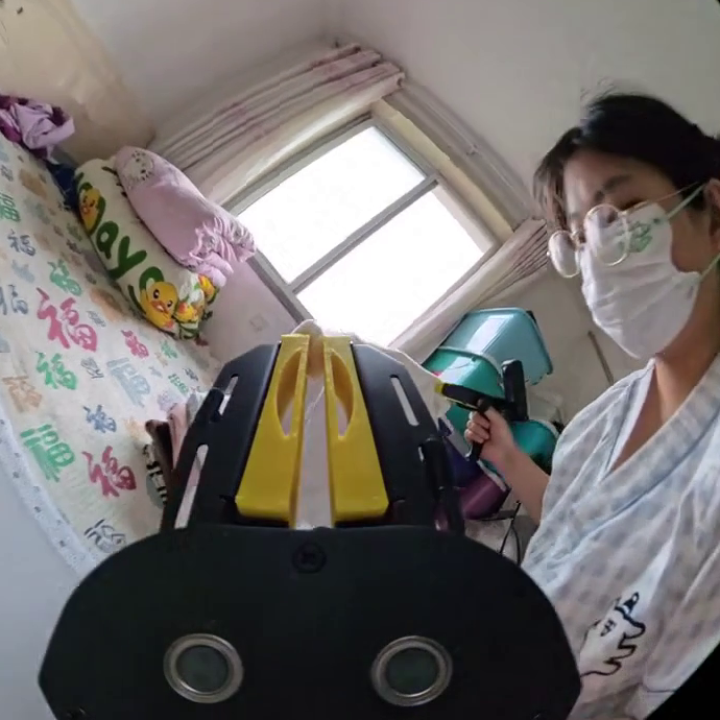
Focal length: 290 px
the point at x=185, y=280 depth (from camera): 96 cm.
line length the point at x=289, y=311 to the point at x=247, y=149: 105 cm.
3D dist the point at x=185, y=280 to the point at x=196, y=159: 104 cm.
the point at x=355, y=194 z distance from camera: 189 cm.
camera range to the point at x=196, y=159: 133 cm.
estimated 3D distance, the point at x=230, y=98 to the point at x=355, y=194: 114 cm.
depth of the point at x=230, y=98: 133 cm.
